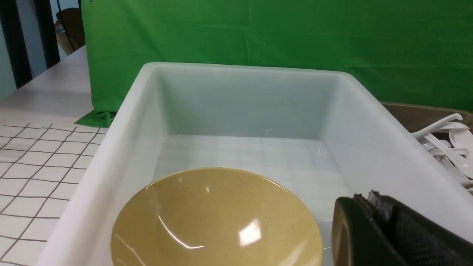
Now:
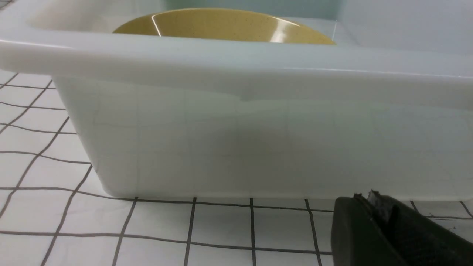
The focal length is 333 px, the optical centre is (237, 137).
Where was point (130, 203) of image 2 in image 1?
out of view
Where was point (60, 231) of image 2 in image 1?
out of view
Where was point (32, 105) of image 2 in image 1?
out of view
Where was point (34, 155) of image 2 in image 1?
out of view
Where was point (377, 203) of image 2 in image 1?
on the gripper
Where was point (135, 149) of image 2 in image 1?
out of view
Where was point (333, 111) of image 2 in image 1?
out of view
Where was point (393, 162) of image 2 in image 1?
out of view
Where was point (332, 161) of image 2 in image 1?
out of view
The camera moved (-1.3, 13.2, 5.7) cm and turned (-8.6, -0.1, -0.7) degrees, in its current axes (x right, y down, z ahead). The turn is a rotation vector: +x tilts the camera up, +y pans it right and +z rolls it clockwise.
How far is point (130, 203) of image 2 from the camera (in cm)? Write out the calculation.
Same point in image 1: out of view, so can't triangulate
Depth ≈ 27.4 cm
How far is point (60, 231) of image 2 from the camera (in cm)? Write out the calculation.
Same point in image 1: out of view, so can't triangulate
Depth ≈ 25.0 cm
